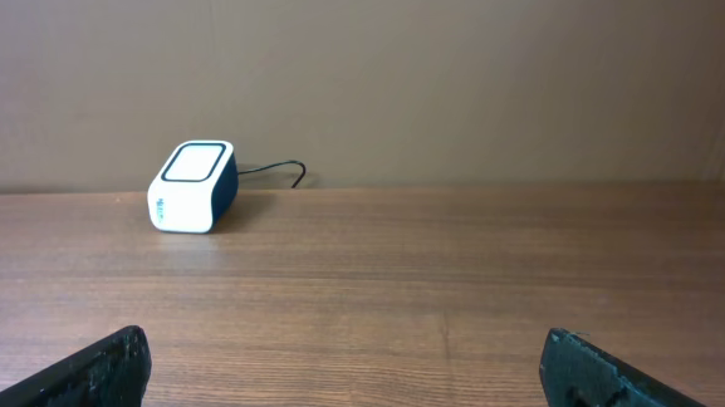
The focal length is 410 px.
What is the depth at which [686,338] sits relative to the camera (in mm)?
345

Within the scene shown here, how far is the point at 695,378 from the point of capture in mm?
311

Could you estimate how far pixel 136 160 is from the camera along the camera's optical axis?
64.3cm

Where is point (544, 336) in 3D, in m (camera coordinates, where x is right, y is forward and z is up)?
(0.154, 0.351, -0.112)

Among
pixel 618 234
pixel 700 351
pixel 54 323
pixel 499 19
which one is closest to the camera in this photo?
pixel 700 351

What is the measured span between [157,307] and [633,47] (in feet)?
2.168

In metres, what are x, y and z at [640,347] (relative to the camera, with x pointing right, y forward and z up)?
(0.224, 0.337, -0.116)

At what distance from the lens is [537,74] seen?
56.8 cm

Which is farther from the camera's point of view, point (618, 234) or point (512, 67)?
point (512, 67)

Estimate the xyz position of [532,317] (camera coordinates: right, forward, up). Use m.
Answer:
(0.152, 0.371, -0.102)

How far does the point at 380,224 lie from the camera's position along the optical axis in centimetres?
53.1

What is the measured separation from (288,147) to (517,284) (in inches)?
15.04

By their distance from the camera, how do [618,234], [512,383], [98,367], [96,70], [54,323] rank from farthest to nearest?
[96,70], [618,234], [54,323], [512,383], [98,367]

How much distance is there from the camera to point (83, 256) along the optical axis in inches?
18.80

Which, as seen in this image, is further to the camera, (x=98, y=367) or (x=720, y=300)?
(x=720, y=300)

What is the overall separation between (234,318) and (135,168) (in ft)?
1.336

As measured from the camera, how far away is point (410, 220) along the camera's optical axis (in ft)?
1.759

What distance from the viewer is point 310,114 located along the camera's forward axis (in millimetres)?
602

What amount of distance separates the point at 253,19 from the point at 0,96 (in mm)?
424

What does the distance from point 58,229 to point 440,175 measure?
555mm

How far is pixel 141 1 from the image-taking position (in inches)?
21.09

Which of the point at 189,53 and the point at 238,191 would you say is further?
the point at 238,191

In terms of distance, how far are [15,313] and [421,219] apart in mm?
456
